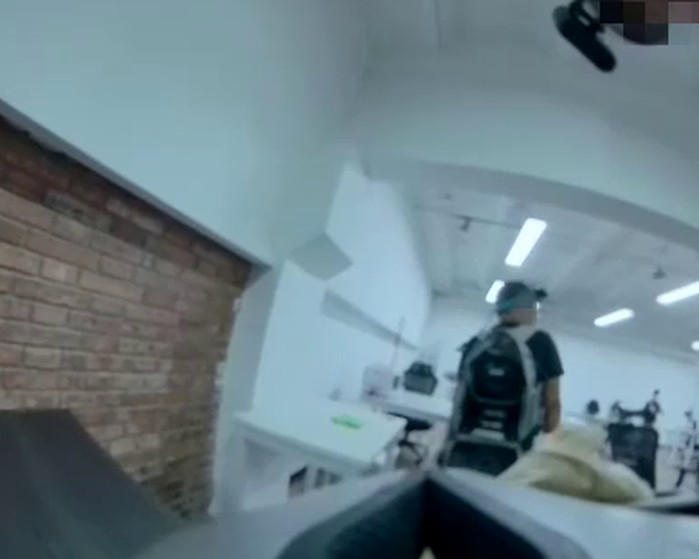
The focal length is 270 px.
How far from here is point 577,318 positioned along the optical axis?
12.536ft

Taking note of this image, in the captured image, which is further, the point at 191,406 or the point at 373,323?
the point at 373,323

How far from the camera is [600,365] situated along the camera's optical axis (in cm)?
336.3

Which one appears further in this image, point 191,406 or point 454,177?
point 454,177

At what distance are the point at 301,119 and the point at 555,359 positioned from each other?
157.3 centimetres

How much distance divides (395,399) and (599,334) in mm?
4305

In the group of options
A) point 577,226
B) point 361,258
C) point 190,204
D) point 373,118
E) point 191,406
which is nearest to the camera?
point 190,204

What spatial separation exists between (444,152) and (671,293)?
4.531 meters

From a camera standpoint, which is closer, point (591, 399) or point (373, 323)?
point (373, 323)

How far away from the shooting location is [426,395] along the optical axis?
9.599 feet

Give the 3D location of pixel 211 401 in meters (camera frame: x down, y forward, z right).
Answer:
(0.516, 1.151, -0.650)

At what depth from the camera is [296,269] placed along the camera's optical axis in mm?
1373

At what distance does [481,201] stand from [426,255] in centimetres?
173.4

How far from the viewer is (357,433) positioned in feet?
3.442

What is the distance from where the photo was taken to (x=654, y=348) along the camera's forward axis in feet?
9.758

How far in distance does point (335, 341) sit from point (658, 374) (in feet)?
19.199

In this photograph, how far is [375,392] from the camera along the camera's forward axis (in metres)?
2.226

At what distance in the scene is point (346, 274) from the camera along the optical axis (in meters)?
1.996

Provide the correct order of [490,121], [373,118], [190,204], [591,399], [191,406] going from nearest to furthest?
[190,204] → [191,406] → [490,121] → [373,118] → [591,399]

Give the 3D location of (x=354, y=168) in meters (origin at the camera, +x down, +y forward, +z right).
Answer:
(-0.572, 1.425, 0.009)

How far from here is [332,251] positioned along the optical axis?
1.414m

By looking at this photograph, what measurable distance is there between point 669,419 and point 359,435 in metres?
6.171

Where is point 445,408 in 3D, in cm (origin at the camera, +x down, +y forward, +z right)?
(119.4, 221.9, 86.6)
